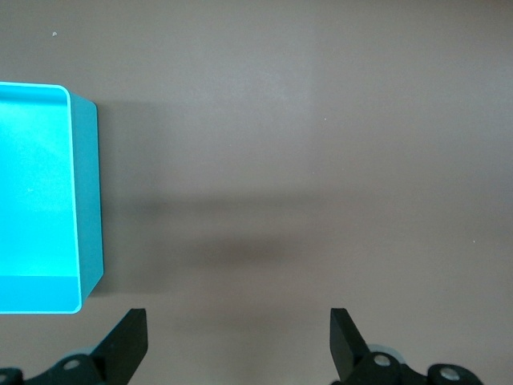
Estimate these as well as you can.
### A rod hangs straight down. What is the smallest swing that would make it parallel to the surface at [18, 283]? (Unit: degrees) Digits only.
3

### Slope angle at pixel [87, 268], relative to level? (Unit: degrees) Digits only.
85

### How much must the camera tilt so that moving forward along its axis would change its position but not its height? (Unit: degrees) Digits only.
79

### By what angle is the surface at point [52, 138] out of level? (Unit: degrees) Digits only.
0

